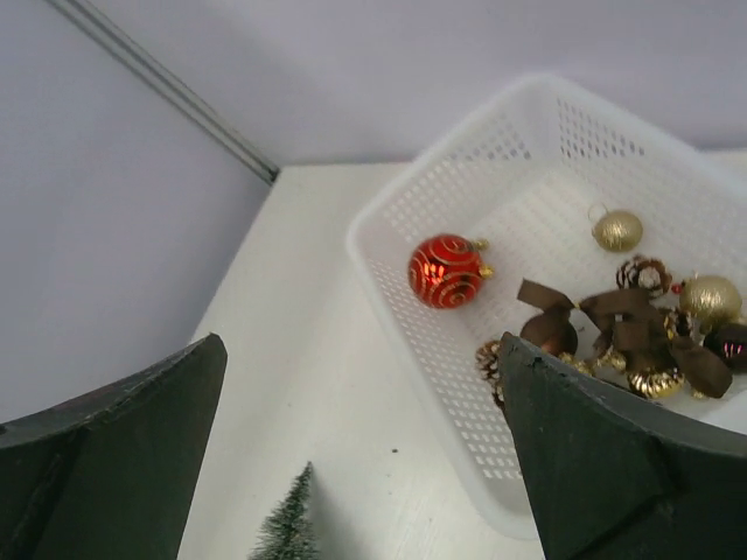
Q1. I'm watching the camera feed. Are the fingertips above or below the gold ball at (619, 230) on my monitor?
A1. below

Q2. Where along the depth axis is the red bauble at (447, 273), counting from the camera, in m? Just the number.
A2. 0.438

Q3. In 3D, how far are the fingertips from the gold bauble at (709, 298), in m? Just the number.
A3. 0.311

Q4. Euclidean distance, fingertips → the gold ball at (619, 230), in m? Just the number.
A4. 0.337

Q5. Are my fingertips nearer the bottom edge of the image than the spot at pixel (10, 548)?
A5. no

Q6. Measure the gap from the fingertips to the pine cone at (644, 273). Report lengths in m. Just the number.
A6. 0.308

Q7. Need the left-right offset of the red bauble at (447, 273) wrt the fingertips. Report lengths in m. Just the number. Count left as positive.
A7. -0.075

